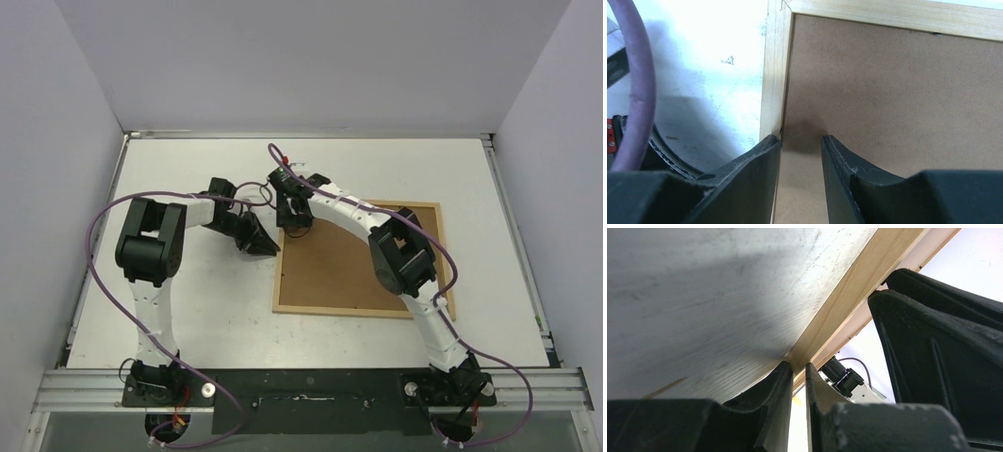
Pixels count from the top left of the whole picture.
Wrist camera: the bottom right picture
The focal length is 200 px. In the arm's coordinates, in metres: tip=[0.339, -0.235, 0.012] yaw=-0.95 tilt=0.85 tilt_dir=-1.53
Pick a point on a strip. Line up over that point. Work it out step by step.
Strip: at (849, 284)
Spot straight below the gripper: (797, 365)
Error right in the picture ≈ 0.044 m
Error up in the picture ≈ 0.057 m
Picture right, in the arm's axes = (cos(yaw), sin(yaw)) = (cos(-0.95), sin(-0.95)) = (0.582, -0.813)
Picture up, in the arm's axes = (-sin(yaw), cos(yaw)) = (0.813, 0.582)
Move = error right × picture right + error up × picture up = 0.044 × (0.582, -0.813) + 0.057 × (0.813, 0.582) = (0.072, -0.003) m
Goal = tip + move = (0.339, -0.235) + (0.072, -0.003) = (0.411, -0.238) m
Length of the move = √(0.072² + (-0.003)²) = 0.072 m
Lined up to begin with (within 0.02 m)? 0.072 ≥ 0.02, so no
